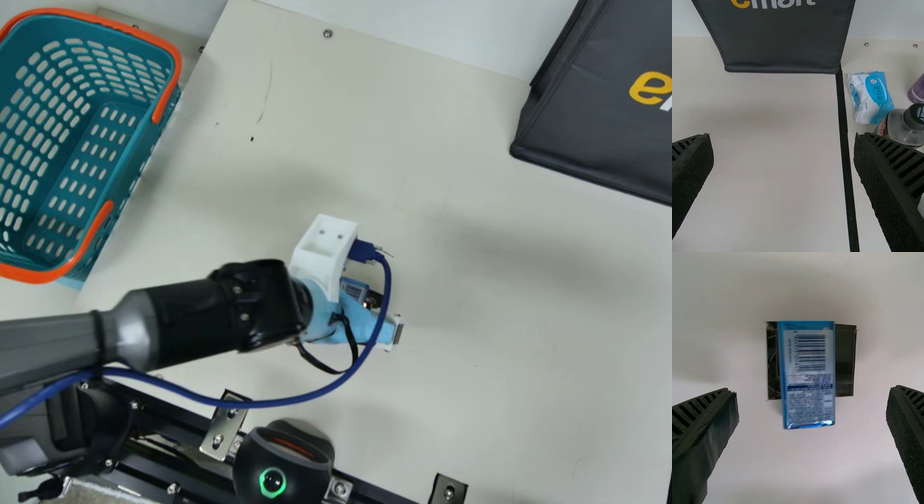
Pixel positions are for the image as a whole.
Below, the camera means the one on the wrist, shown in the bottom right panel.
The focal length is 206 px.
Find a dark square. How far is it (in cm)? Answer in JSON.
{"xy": [846, 362], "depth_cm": 16.8}
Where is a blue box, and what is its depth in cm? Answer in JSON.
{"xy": [809, 381], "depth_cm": 14.3}
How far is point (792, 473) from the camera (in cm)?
17.9
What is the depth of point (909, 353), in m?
0.177
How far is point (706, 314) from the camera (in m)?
0.142
